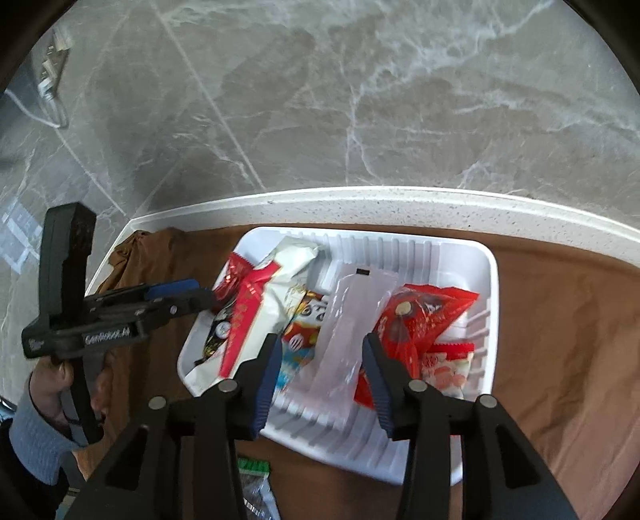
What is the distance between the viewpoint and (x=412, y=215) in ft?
0.703

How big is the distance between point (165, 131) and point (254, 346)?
271mm

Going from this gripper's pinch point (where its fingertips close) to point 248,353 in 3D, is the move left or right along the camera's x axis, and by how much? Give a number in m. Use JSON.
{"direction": "left", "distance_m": 0.056}

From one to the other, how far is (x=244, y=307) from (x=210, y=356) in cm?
6.5

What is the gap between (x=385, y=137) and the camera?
171mm

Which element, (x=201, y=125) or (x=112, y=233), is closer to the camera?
(x=201, y=125)

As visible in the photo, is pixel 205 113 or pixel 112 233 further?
pixel 112 233

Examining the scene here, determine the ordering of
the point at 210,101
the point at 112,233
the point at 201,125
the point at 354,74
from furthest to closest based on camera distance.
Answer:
the point at 112,233
the point at 201,125
the point at 210,101
the point at 354,74

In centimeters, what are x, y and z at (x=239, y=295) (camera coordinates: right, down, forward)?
(-6.8, 1.7, 19.4)

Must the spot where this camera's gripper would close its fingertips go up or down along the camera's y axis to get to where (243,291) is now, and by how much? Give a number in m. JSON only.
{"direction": "up", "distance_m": 0.022}

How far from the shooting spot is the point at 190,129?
20.8 centimetres

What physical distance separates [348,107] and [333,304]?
0.500 ft

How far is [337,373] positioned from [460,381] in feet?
0.287

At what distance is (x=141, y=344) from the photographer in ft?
0.930

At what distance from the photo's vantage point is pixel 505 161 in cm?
14.1

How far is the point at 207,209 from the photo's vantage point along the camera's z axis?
32.0 centimetres

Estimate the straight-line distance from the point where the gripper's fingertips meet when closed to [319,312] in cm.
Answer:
5.3

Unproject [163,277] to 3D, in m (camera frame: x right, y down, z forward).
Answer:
(-0.261, 0.005, 0.344)

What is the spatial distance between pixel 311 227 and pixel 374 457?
0.774ft

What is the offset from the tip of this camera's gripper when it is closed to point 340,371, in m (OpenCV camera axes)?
(0.011, 0.024, 0.015)

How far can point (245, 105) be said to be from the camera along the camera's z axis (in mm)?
174

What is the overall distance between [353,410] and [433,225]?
0.179 m

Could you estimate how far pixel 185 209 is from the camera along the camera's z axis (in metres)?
0.347

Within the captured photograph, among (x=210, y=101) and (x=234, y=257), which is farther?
(x=234, y=257)

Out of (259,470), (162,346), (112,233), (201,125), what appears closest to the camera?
(259,470)

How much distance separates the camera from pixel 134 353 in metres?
0.279

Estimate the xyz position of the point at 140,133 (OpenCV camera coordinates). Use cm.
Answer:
(-24.4, -18.9, 22.1)
